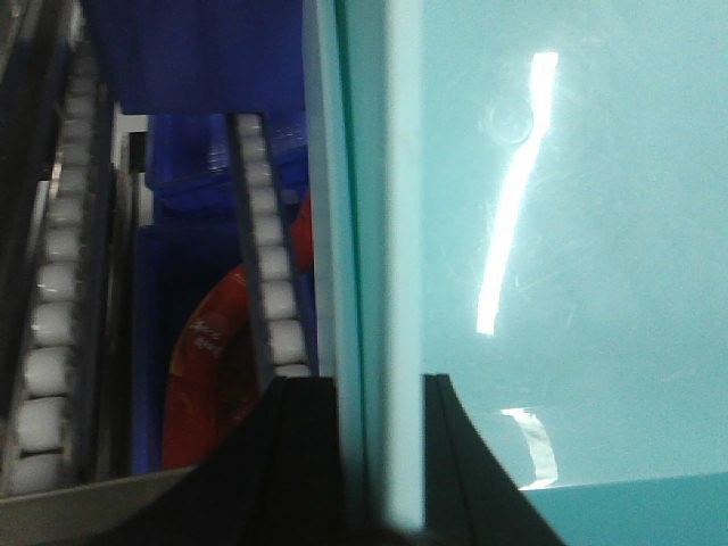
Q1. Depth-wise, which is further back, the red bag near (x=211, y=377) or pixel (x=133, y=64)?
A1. The red bag near (x=211, y=377).

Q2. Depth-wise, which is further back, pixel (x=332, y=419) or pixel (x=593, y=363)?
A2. Pixel (x=593, y=363).

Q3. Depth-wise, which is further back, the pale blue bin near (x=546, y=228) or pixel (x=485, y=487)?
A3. The pale blue bin near (x=546, y=228).

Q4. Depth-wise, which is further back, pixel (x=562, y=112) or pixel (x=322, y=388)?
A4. Pixel (x=562, y=112).

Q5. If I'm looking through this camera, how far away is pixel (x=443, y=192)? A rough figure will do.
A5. Around 178 mm.

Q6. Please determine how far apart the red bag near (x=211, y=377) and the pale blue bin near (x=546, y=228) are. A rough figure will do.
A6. Around 585 mm.

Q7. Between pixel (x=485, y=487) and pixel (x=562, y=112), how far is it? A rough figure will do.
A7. Around 148 mm.

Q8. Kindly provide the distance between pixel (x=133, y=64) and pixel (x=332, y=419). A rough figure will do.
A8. Around 502 mm.

